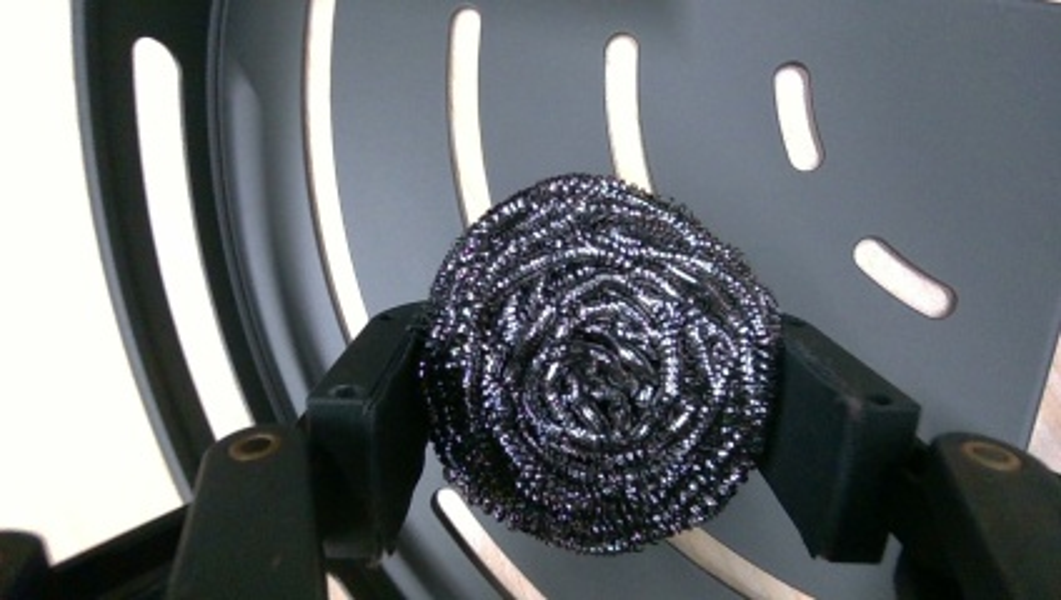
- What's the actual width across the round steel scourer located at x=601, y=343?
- Looks like 4.8 cm.
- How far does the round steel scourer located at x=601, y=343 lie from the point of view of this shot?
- 6.7 cm.
